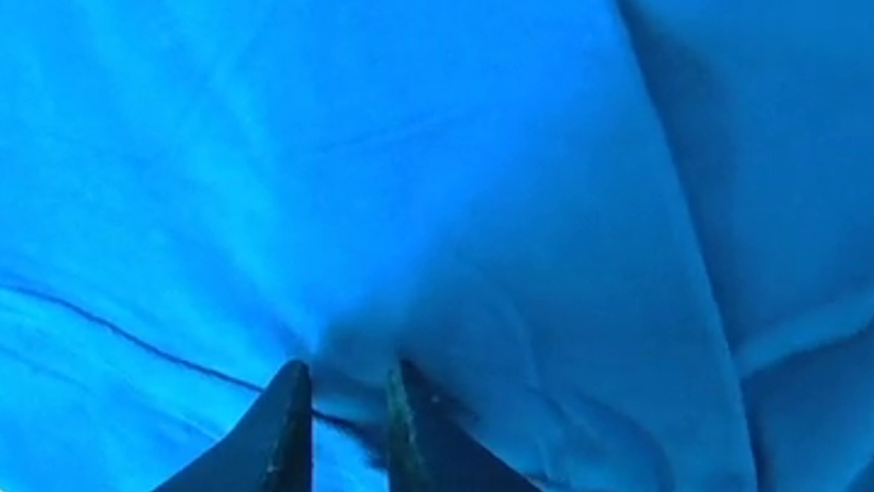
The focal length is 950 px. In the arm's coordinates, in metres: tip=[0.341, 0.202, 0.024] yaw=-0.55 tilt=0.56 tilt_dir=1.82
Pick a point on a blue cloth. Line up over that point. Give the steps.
Blue cloth: at (641, 57)
Where the gripper would land: (354, 381)
Error right in the image ≈ 0.037 m
Error up in the image ≈ 0.057 m
Image right, in the arm's axes = (cos(yaw), sin(yaw)) = (cos(-0.55), sin(-0.55)) = (0.853, -0.523)
Image up, in the arm's axes = (-sin(yaw), cos(yaw)) = (0.523, 0.853)
Move = error right × image right + error up × image up = 0.037 × (0.853, -0.523) + 0.057 × (0.523, 0.853) = (0.061, 0.029) m
Goal = tip + move = (0.341, 0.202) + (0.061, 0.029) = (0.402, 0.231) m
Distance to move = √(0.061² + 0.029²) = 0.068 m
Already lined up (within 0.02 m)? 0.068 ≥ 0.02, so no
